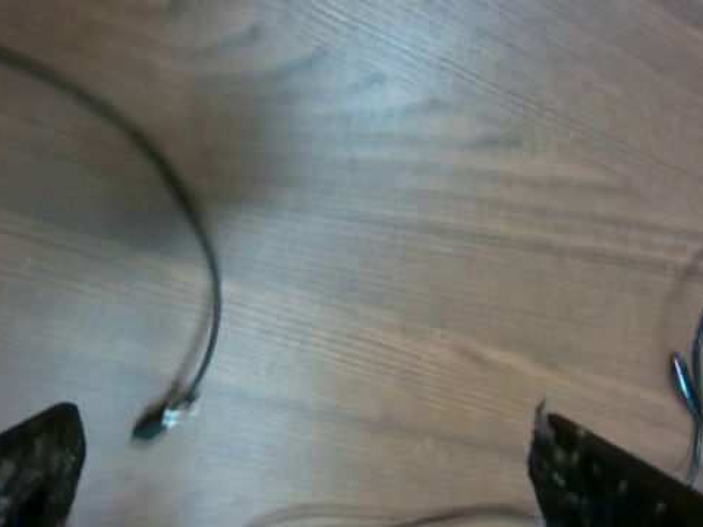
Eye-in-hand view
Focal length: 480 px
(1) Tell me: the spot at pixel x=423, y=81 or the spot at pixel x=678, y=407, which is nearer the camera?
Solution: It looks like the spot at pixel x=423, y=81 is nearer.
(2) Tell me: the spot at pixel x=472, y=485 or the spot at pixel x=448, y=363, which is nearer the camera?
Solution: It looks like the spot at pixel x=448, y=363 is nearer.
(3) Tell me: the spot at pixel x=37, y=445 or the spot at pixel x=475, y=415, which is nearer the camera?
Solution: It looks like the spot at pixel x=37, y=445 is nearer.
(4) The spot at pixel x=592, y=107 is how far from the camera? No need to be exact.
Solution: It's 264 millimeters away.
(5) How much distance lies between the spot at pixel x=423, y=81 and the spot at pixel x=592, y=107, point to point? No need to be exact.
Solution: I get 97 millimeters.
